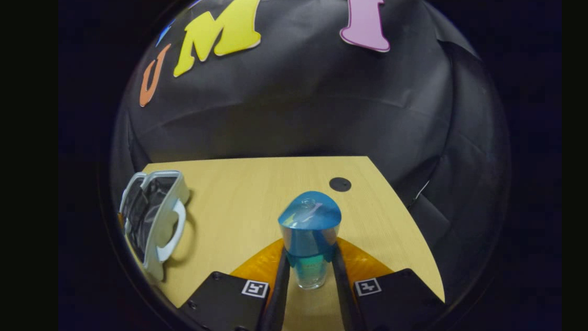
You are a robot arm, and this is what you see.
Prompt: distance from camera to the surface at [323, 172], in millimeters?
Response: 481mm

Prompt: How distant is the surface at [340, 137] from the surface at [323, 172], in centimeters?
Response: 17.8cm

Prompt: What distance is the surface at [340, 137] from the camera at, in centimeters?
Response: 57.1cm

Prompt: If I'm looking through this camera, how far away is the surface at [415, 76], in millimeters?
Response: 425mm

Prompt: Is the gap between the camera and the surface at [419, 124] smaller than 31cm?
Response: no

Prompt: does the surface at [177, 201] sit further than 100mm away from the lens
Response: yes

